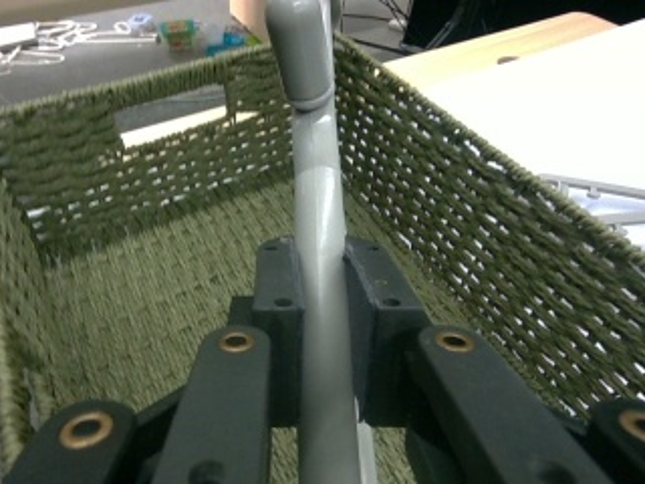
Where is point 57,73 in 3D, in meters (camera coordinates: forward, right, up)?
(1.681, -1.081, 0.688)

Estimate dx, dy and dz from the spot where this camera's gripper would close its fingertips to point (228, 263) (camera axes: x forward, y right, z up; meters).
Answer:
(0.207, -0.069, -0.008)

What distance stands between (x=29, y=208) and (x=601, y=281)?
33.9 cm

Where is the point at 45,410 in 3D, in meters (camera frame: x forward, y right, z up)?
(0.174, -0.117, -0.071)

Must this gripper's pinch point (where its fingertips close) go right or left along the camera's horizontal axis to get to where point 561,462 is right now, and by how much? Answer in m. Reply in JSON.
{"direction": "right", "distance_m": 0.027}

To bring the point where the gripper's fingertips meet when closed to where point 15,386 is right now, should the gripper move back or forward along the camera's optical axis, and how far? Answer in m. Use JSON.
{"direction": "forward", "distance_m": 0.026}

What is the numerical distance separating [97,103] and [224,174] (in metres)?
0.120

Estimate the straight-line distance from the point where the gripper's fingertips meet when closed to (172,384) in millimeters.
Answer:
186

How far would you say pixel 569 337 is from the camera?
248 millimetres

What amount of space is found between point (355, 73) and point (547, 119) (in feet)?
0.923

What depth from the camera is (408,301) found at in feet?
0.263

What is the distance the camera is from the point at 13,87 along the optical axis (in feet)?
5.242

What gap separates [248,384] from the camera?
0.060 metres

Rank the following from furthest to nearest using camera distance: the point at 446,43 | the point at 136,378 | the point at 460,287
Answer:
the point at 446,43, the point at 460,287, the point at 136,378

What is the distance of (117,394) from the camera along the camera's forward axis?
0.247m

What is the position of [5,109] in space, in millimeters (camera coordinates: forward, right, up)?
(234, -182, 76)

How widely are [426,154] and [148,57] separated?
1877 mm

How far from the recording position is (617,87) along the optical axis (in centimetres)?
55.4

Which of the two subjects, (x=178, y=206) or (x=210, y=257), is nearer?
(x=210, y=257)

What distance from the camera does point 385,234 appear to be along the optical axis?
354 mm

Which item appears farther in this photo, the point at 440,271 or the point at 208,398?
the point at 440,271

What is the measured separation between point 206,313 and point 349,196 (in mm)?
159

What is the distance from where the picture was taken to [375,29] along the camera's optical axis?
2.079 metres

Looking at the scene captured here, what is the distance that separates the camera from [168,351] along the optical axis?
27.0 cm

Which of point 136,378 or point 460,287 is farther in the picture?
point 460,287

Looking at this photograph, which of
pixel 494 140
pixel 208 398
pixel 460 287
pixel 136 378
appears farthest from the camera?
pixel 494 140
